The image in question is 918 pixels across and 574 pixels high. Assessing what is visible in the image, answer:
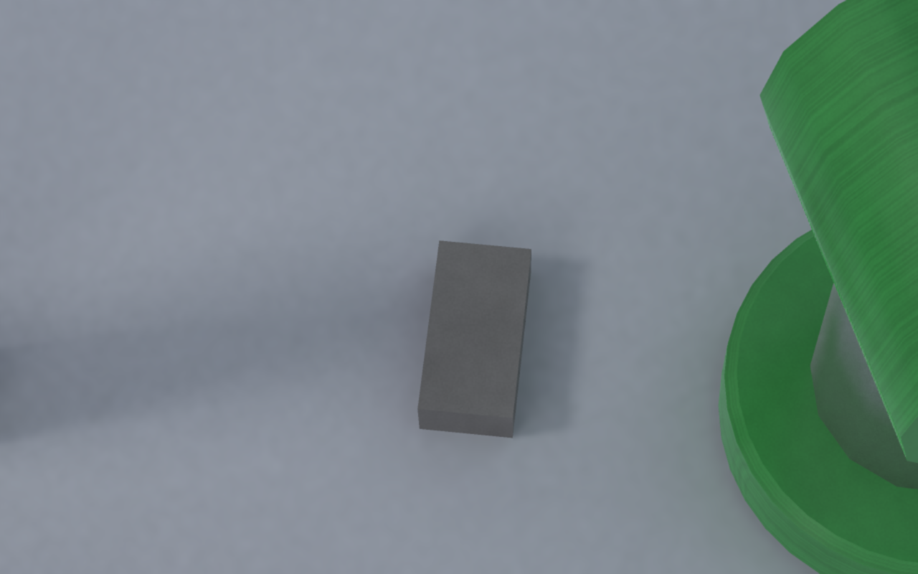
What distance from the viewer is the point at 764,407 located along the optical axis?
0.842 meters

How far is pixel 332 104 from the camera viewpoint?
93.5cm

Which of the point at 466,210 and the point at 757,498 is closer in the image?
the point at 757,498

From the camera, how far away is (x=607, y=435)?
87.6 cm

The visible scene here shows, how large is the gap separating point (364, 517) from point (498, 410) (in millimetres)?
61

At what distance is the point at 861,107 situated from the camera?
2.295 feet

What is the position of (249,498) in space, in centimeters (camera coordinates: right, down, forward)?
(-7.5, 7.5, 86.9)

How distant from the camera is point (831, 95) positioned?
0.708 m

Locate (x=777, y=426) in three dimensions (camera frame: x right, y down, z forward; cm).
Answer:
(10.9, 4.8, 83.9)

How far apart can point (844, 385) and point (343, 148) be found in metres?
0.228

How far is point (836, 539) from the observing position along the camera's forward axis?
0.822 meters

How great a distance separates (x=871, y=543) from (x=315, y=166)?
0.256 meters

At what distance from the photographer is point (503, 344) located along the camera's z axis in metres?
0.871

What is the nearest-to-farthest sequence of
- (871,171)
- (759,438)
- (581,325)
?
(871,171), (759,438), (581,325)

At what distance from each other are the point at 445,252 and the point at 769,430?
0.137 metres

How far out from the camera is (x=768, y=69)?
0.938 metres

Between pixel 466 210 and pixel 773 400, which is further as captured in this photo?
pixel 466 210
